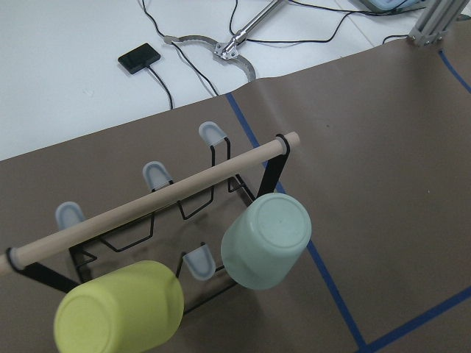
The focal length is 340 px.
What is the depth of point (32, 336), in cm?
37.3
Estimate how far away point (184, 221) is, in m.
0.446
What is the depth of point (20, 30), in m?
0.708
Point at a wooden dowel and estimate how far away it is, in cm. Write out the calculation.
Location: (154, 198)
Edge pixels: (13, 260), (283, 147)
Span in the image = sqrt((283 - 13)^2 + (260 - 147)^2) = 293 px
Physical span: about 22.1 cm
Depth = focal length * physical span / span in the image = 340 * 22.1 / 293 = 25.6 cm
